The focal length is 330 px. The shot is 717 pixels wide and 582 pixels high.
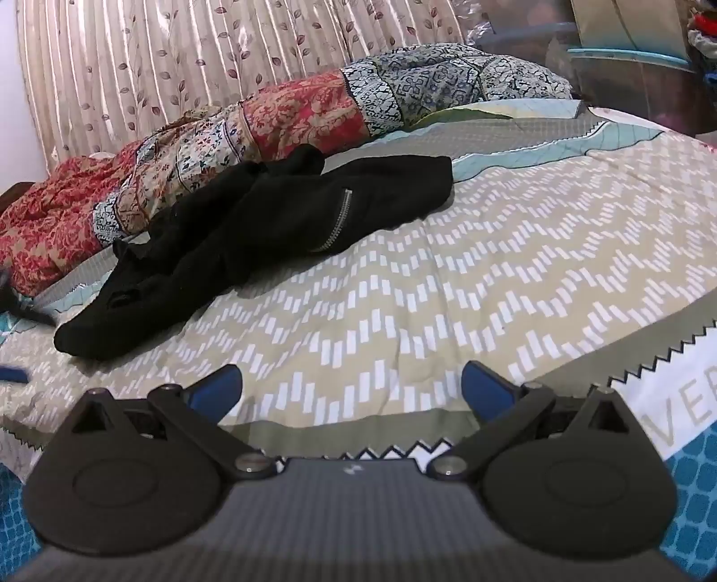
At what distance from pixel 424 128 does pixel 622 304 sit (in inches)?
22.45

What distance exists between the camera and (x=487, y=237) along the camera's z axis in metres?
0.225

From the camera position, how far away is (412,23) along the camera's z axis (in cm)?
92.6

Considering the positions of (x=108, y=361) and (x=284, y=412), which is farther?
(x=108, y=361)

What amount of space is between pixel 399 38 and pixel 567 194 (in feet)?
3.661

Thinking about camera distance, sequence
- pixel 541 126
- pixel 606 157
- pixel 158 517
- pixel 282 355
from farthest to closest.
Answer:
1. pixel 541 126
2. pixel 606 157
3. pixel 282 355
4. pixel 158 517

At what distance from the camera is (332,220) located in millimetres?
259

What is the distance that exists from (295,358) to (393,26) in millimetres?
1278

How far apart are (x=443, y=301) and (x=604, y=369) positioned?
96 mm

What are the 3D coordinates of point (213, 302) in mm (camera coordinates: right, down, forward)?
(-120, 9, 266)

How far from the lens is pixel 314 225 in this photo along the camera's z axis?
0.256 m

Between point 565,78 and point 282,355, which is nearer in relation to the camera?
point 282,355

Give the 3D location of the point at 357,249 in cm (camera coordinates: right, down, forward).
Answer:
(0.2, -3.4, 26.0)

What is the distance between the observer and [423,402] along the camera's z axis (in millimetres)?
133

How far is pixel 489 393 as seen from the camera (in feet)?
0.330

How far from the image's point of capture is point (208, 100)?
100.6 cm

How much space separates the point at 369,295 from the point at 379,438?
4.07 inches

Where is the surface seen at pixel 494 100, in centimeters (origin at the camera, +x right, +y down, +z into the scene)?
(28.6, -39.7, 56.4)

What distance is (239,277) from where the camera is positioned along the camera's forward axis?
26.3 cm

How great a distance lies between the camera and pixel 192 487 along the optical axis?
4.6 cm

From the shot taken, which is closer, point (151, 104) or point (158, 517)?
point (158, 517)

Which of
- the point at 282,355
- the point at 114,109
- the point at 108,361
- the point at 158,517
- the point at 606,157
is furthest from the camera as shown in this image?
the point at 114,109

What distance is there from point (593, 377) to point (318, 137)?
2.004ft
